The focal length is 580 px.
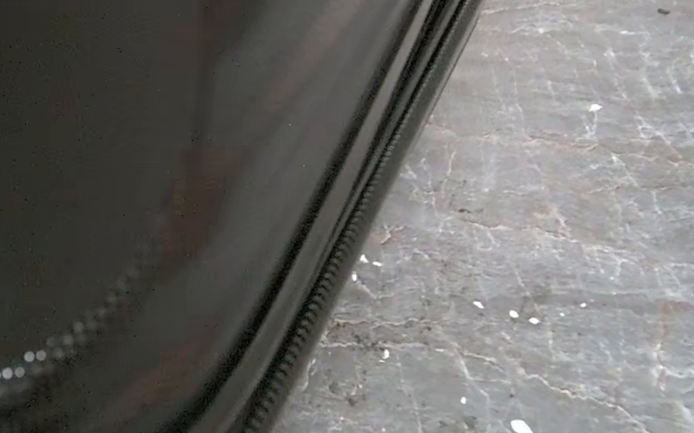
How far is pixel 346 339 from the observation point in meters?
0.23

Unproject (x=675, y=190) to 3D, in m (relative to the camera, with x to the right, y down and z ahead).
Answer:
(0.139, -0.005, 0.312)

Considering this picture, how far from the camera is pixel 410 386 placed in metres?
0.22

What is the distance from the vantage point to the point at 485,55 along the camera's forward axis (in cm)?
35.5

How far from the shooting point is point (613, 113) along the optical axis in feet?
1.12

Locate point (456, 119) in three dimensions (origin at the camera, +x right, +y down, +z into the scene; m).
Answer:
(0.048, -0.040, 0.319)

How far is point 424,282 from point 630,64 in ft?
0.60

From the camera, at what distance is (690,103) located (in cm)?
35.4

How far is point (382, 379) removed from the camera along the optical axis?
22.1 centimetres

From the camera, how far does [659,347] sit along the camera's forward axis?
0.839 ft

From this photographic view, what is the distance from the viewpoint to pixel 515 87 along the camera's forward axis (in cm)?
34.2

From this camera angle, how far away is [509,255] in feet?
0.89

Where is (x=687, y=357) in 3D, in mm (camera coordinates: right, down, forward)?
(124, 53, 255)
